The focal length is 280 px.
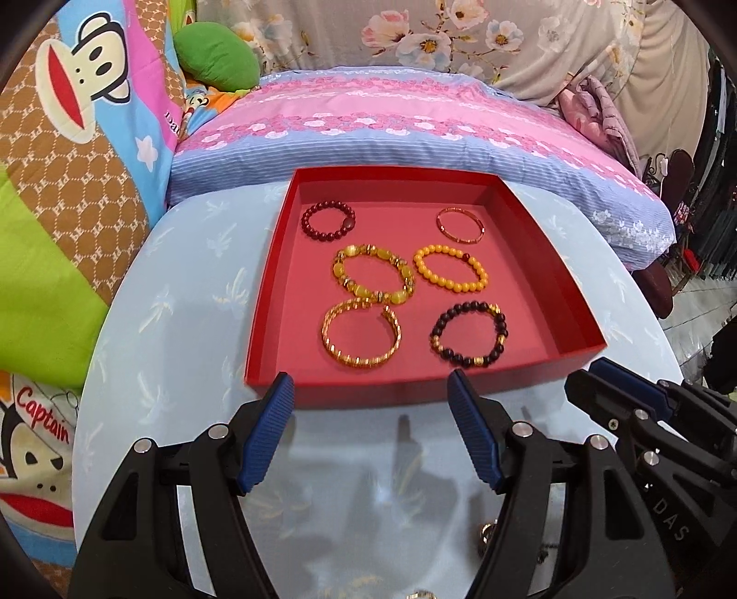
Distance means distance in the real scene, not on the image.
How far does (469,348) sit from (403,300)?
2.61 inches

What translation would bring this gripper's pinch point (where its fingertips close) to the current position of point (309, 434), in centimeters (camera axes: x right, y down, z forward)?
(-3.8, 5.3, 3.7)

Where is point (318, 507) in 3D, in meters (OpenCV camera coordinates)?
(-0.030, 0.127, 0.137)

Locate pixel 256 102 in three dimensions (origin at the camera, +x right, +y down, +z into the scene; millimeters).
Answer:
(-282, -496, 548)

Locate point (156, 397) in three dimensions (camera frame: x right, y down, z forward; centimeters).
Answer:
(-16.9, 7.8, 16.9)

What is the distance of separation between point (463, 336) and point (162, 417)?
24.6 cm

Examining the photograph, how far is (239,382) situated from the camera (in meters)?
0.186

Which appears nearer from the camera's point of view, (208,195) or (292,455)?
(292,455)

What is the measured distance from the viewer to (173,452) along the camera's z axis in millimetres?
65

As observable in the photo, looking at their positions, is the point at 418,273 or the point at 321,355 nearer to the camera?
the point at 321,355

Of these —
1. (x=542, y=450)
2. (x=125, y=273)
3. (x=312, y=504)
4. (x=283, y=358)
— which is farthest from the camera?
(x=125, y=273)

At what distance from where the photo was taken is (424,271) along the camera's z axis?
0.249 metres

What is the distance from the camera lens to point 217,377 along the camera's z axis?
0.186 m

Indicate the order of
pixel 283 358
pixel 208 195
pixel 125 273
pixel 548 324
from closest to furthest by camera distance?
pixel 283 358 < pixel 548 324 < pixel 125 273 < pixel 208 195

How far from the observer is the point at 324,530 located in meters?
0.128

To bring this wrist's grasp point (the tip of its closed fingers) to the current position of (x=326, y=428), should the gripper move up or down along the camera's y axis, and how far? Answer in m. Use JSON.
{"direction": "down", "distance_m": 0.049}

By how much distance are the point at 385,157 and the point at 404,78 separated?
689mm

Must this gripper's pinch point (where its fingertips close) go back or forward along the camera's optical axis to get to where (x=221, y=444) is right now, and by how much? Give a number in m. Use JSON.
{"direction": "back", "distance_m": 0.065}

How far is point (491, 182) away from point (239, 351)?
32.8 cm

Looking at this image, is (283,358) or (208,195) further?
(208,195)

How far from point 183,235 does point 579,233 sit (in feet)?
1.756

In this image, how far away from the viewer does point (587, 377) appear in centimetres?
10.0

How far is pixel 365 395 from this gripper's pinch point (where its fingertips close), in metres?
0.030

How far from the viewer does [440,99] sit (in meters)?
0.619

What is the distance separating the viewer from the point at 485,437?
0.074m

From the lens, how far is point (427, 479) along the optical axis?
0.150m

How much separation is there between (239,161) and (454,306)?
374mm
